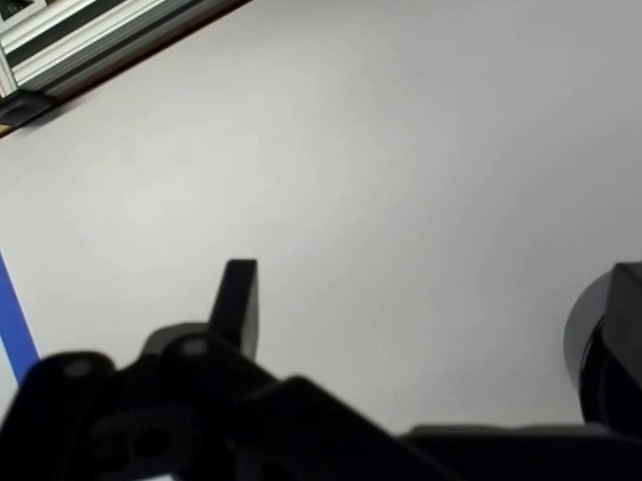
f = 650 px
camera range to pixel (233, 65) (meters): 0.398
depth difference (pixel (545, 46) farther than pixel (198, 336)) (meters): 0.238
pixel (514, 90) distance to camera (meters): 0.362
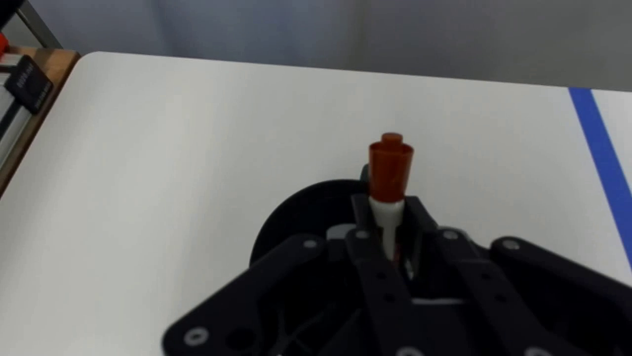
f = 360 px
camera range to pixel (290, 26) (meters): 1.017
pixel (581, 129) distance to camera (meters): 0.339
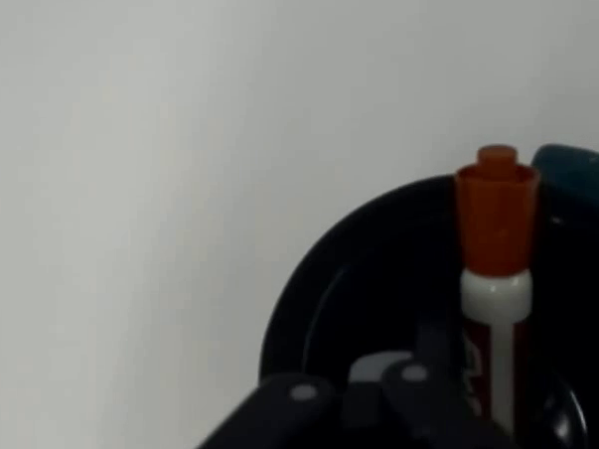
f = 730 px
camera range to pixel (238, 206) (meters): 0.280
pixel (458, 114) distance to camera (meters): 0.287
